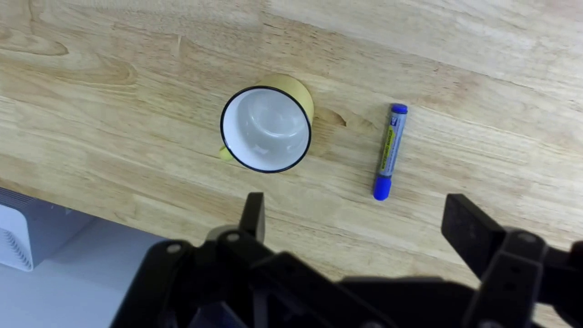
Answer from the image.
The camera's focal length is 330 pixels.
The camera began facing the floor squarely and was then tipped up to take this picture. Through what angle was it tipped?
About 28 degrees.
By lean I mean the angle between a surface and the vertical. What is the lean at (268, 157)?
About 0 degrees.
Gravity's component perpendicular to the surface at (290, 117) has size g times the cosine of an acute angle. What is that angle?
About 3 degrees.
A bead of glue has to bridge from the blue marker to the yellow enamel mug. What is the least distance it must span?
About 8.8 cm.
